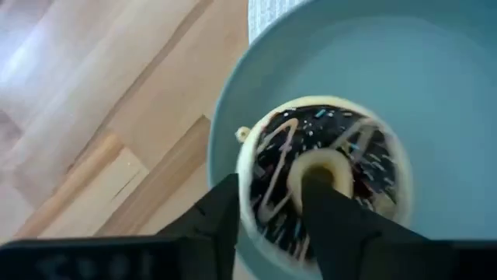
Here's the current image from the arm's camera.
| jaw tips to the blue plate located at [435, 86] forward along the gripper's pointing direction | 4.3 cm |
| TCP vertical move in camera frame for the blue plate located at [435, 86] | Up |
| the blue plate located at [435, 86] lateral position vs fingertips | Right 9.2 cm |
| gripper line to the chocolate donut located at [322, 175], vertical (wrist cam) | Up 0.5 cm |
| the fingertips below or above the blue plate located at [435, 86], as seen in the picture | Below |
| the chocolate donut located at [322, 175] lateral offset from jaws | Right 2.1 cm |
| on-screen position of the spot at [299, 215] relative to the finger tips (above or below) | Below |
